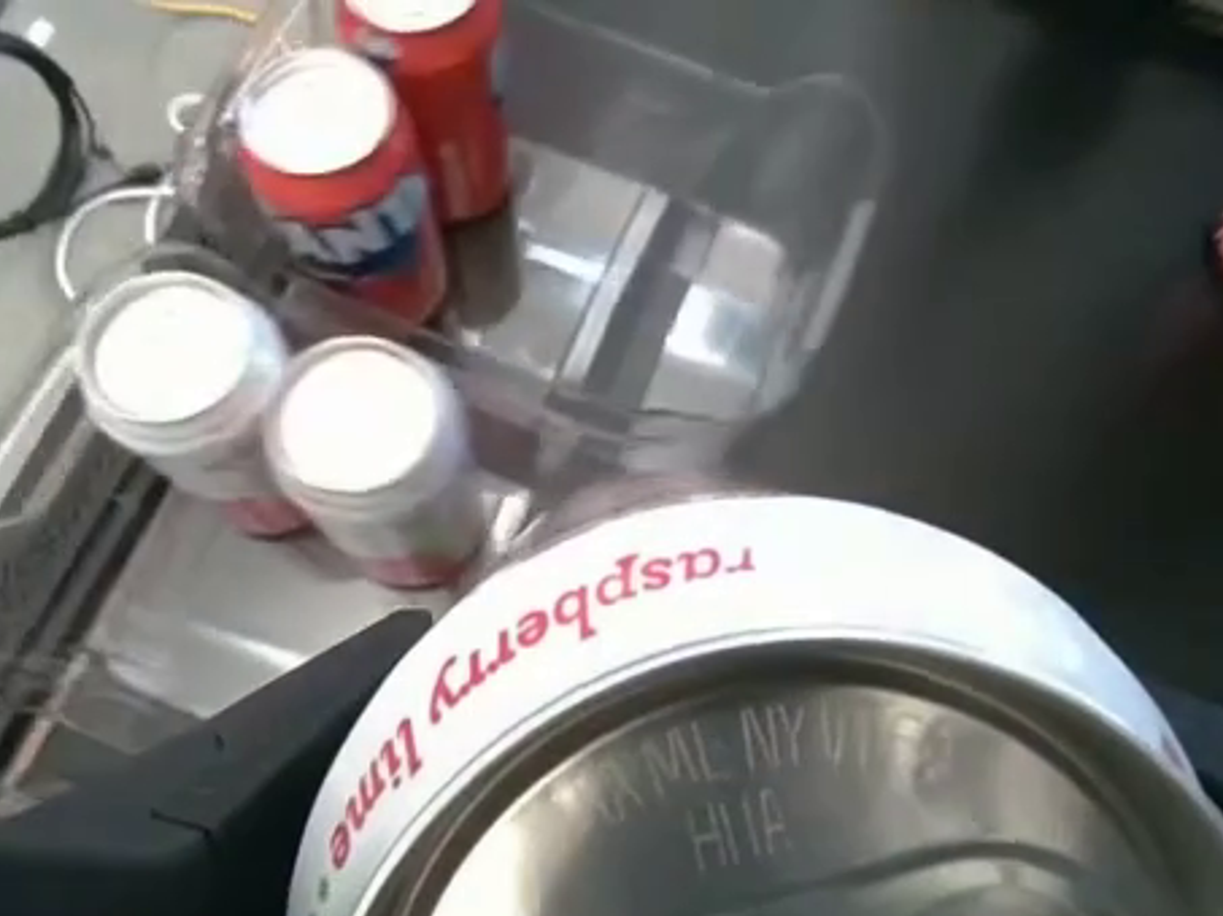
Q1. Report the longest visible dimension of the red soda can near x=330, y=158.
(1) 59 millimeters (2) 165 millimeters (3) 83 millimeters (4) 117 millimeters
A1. (4)

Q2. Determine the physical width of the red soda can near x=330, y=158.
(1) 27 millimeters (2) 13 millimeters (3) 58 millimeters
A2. (3)

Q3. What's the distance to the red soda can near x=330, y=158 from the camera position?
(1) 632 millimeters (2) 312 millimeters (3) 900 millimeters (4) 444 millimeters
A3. (2)

